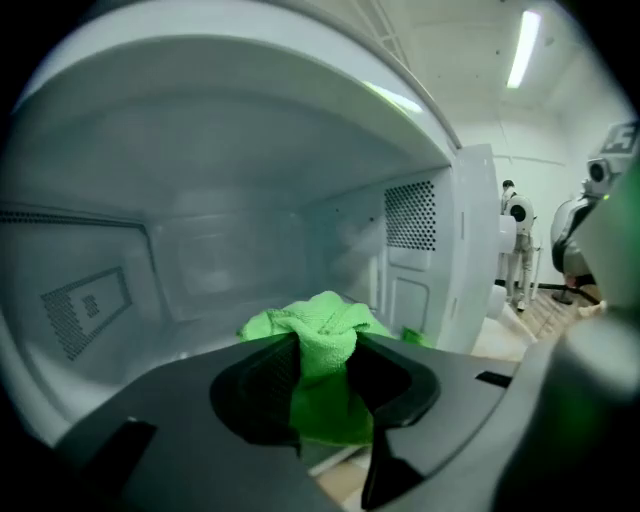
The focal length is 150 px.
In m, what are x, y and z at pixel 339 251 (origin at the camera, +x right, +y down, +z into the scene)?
(0.026, -0.006, 0.210)

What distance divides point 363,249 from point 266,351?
0.468ft

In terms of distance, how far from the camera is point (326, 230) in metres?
0.230

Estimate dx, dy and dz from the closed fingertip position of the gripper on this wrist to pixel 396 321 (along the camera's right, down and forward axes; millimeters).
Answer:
(73, 18, 35)

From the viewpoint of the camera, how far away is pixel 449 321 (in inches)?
4.22

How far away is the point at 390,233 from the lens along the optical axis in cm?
13.7

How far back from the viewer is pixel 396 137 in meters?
0.058

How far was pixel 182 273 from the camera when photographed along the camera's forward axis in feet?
0.657

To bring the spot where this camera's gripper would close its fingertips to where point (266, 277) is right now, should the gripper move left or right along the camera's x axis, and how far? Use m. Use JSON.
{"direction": "left", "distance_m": 0.114}

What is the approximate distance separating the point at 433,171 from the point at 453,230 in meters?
0.046

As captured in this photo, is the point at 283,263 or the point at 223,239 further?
the point at 283,263

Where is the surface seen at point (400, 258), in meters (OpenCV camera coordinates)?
(0.074, 0.003, 0.132)

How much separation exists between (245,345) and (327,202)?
199 millimetres

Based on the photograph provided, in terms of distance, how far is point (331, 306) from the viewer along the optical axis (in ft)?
0.329

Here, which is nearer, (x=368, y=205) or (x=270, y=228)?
(x=368, y=205)

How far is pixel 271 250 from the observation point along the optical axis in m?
0.282

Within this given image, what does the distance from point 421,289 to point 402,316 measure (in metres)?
0.039

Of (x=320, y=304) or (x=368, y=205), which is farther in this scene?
(x=368, y=205)

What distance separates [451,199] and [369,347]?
112 mm

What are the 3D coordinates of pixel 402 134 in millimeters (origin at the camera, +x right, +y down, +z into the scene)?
(38, -57, 54)

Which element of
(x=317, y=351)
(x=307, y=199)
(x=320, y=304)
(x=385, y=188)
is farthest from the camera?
(x=307, y=199)

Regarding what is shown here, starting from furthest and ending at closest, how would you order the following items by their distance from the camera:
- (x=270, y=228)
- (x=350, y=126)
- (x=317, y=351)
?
(x=270, y=228)
(x=317, y=351)
(x=350, y=126)

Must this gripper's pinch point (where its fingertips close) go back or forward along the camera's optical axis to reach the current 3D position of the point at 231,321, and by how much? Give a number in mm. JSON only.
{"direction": "forward", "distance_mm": 98}

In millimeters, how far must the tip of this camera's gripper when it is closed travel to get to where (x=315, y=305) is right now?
24

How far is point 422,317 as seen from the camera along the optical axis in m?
0.119

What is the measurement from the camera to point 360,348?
7.8 cm

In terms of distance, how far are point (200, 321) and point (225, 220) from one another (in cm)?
17.8
